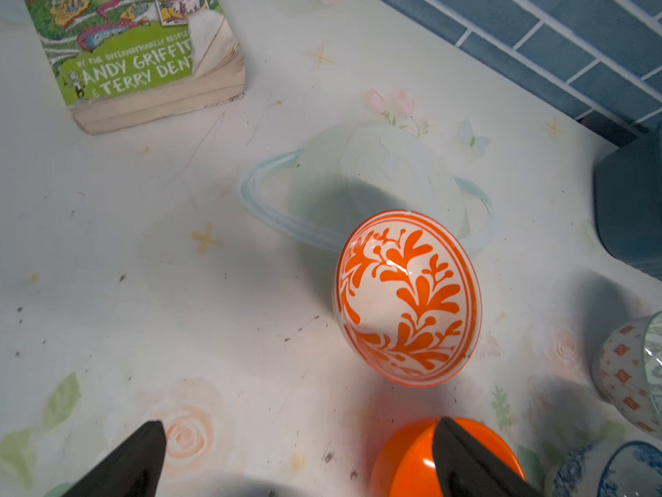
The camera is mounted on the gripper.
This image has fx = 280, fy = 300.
**If you stretched a string from the plain orange bowl seen at (400,469) straight to the spot at pixel (530,189), how long would it be? Round it. Tell me briefly.**
35 cm or so.

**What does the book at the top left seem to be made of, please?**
Paper, with a card cover

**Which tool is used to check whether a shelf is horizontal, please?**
A spirit level

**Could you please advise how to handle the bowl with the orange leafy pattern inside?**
Grip it gently by the rim

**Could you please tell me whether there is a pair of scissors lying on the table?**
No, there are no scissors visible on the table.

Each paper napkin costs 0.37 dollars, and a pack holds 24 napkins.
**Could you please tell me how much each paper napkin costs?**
0.37 dollars

